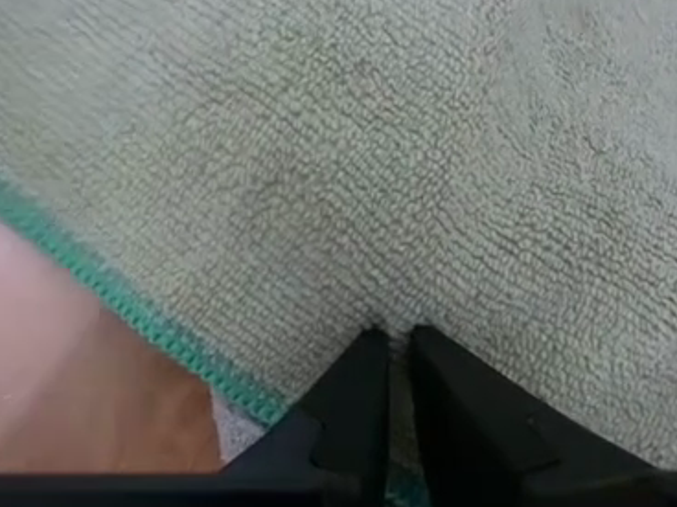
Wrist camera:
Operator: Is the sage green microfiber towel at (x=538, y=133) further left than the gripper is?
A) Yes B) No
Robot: B
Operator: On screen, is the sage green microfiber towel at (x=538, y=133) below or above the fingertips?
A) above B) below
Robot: A
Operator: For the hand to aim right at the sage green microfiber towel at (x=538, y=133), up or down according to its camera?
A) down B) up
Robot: B
